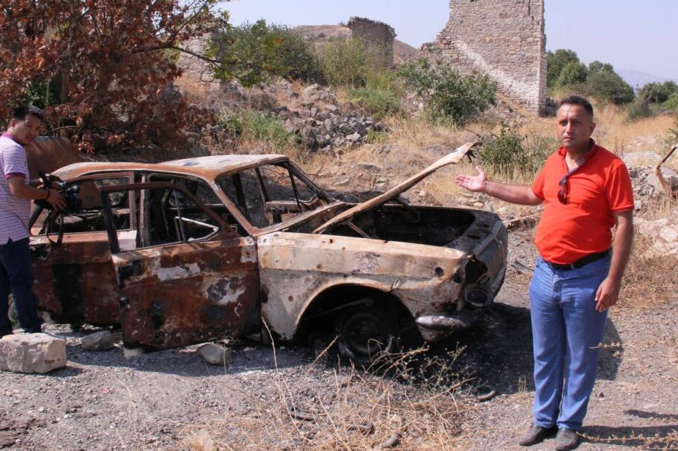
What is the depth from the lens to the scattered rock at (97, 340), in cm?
498.0
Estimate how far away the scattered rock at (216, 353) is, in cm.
463.7
